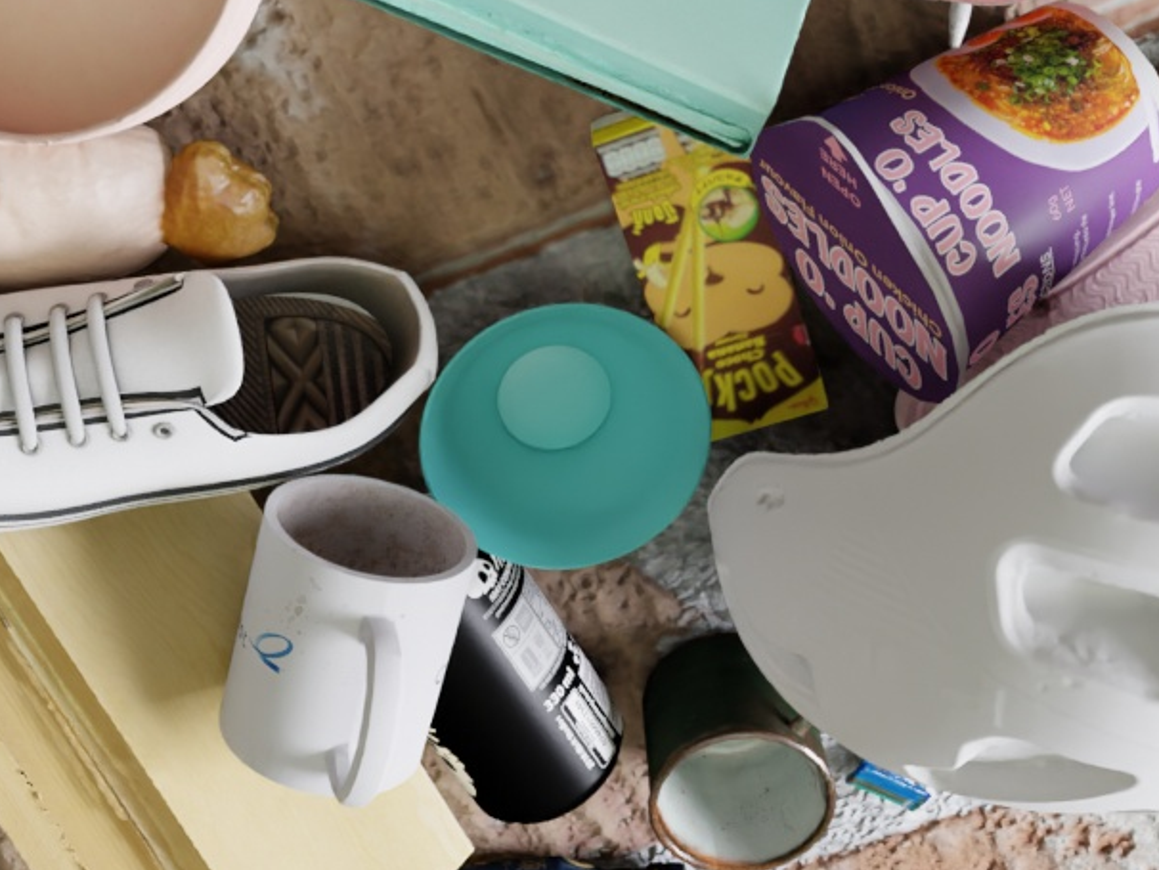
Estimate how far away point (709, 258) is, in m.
0.715
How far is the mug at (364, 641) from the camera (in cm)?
67.4
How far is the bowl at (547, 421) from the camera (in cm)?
74.5
